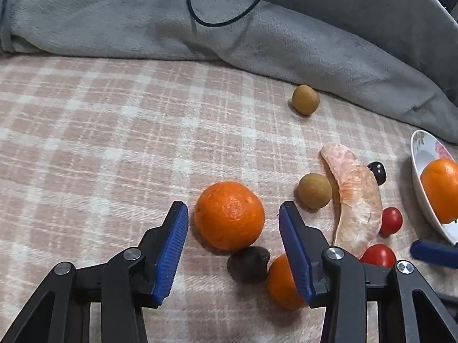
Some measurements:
**Question:** Which way in the image should the red round fruit at <380, 255> be dragged so it ends up nearer the tangerine at <228, 213>, right or left?
**Answer:** Left.

**Question:** Where would the pink-and-white checked cloth at <65, 157> land, top or bottom, once the image is given a quarter-turn clockwise?
**Answer:** Top.

**Question:** If the image were flipped vertically, which would be further left, the red round fruit at <380, 255> or the tangerine at <228, 213>?
**Answer:** The tangerine.

